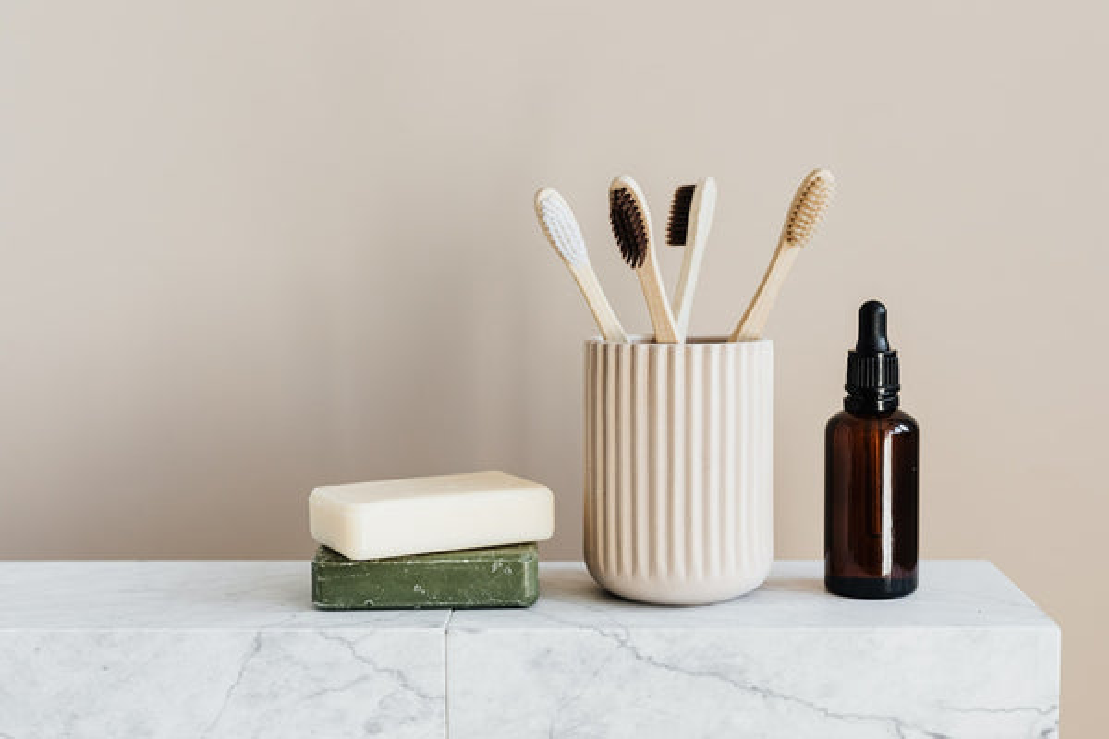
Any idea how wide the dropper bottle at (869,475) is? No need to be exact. The dropper bottle at (869,475) measures 4cm across.
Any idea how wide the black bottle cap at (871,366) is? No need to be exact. The black bottle cap at (871,366) measures 2cm across.
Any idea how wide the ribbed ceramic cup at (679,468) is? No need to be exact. The ribbed ceramic cup at (679,468) measures 7cm across.
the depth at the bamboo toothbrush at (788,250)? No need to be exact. Along the camera's viewing axis, the bamboo toothbrush at (788,250) is 64cm out.
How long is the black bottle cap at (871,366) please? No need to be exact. The estimated length of the black bottle cap at (871,366) is 4cm.
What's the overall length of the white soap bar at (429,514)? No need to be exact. The span of the white soap bar at (429,514) along its longest direction is 10cm.
